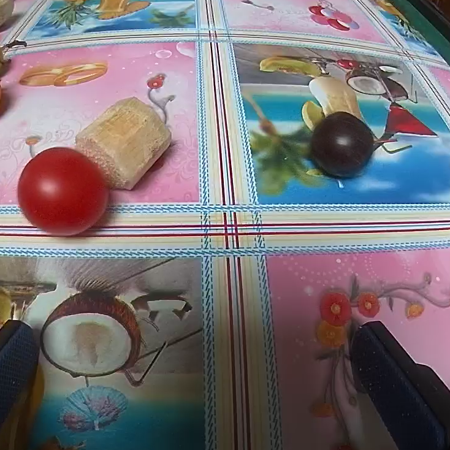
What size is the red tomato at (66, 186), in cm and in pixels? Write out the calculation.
Real span ≈ 2.9 cm
Opposite edges: (37, 227), (87, 157)
Span in the image = √((87 - 37)² + (227 - 157)²) = 86 px
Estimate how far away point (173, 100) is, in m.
0.18
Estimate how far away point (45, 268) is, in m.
0.13
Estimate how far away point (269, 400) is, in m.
0.10
